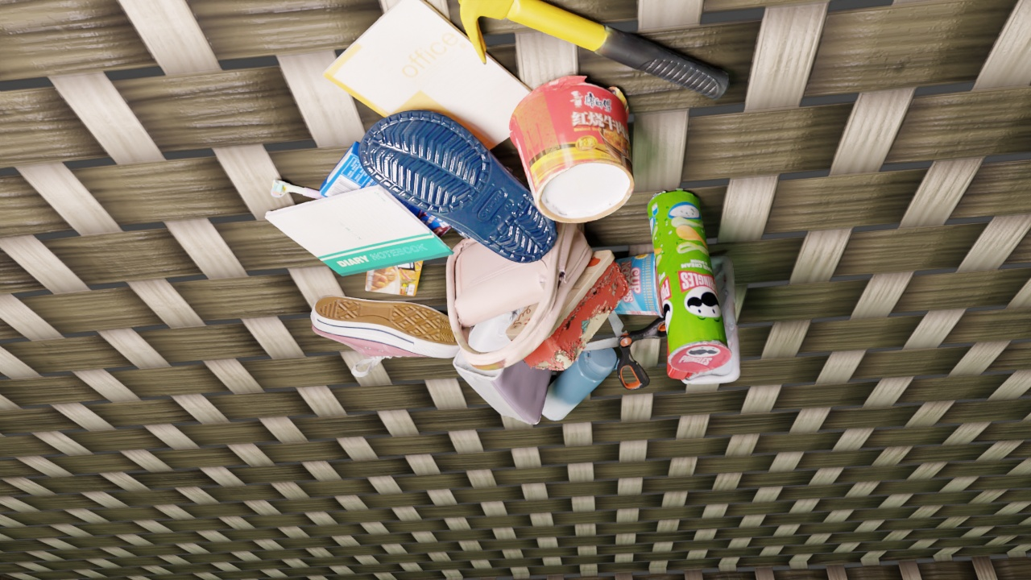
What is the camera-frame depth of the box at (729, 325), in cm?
101.4
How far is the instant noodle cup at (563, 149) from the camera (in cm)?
81.7
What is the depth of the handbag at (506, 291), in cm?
94.3
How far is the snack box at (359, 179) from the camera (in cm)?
92.4
